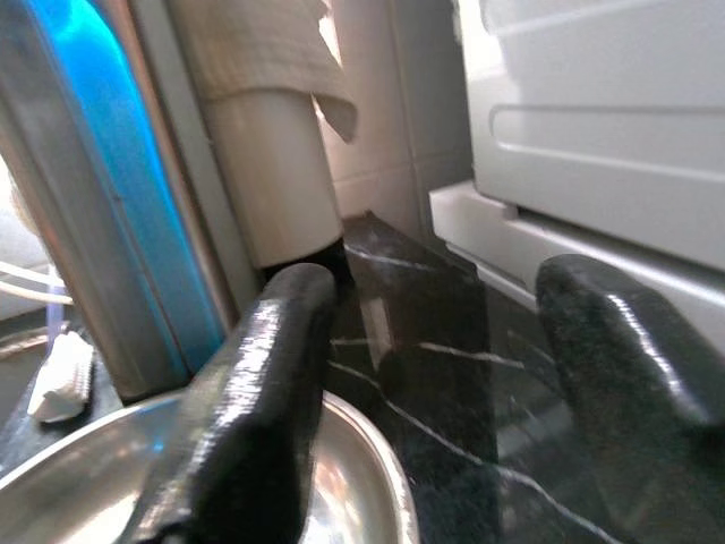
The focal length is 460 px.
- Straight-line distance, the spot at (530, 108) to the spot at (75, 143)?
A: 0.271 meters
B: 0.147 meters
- A
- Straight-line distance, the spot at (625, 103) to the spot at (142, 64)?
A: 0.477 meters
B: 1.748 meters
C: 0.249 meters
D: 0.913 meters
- C
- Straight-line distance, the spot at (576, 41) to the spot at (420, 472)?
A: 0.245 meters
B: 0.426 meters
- A
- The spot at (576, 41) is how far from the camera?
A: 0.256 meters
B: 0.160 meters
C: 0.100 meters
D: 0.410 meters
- A
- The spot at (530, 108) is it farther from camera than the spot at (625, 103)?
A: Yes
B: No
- A
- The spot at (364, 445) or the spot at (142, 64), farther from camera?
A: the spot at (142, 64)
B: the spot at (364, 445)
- A
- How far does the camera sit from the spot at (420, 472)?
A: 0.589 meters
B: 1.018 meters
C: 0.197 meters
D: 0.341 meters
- C
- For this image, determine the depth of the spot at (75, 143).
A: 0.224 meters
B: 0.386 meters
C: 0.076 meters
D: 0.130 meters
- A
